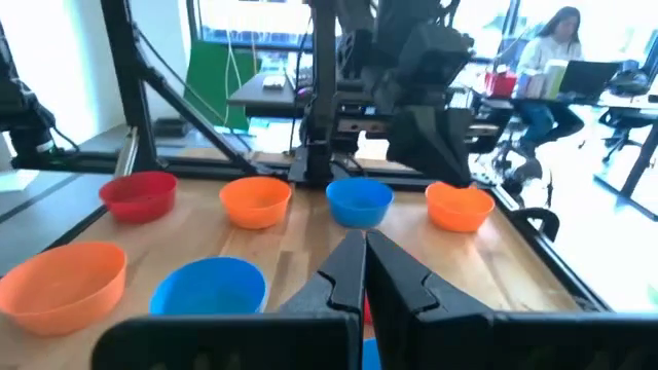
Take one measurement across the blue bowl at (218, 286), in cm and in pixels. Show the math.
True span ≈ 11.7 cm
Opposite edges: (158, 285), (265, 285)
Span in pixels = 265 − 158 = 107 px
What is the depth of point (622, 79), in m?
2.63
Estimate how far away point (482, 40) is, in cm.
318.2
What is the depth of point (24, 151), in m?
0.69
